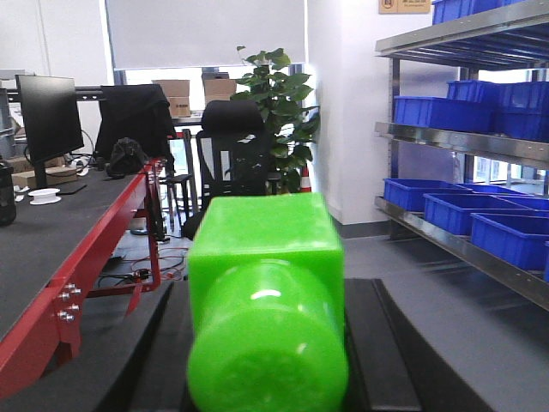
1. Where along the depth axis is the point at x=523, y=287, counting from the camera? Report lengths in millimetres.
The camera is 1756 millimetres from the point at x=523, y=287.
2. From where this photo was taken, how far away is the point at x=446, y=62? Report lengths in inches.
The camera is 109.5 inches from the point at x=446, y=62.
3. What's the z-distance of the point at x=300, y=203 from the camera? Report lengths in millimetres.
Estimated at 110 millimetres.
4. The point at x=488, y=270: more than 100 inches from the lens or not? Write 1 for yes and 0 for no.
0
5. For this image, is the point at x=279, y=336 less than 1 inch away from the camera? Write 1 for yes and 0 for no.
0
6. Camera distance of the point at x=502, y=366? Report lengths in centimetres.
I'd estimate 171.4 centimetres.
